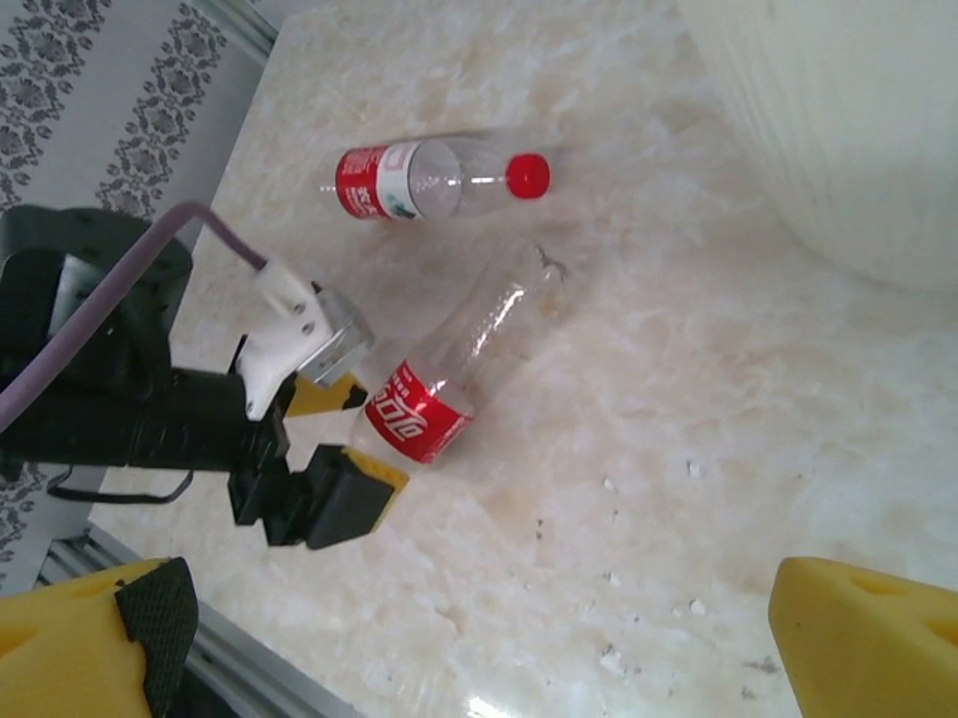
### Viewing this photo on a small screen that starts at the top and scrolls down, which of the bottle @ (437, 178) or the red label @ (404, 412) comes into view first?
the bottle

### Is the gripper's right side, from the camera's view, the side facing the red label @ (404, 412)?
no

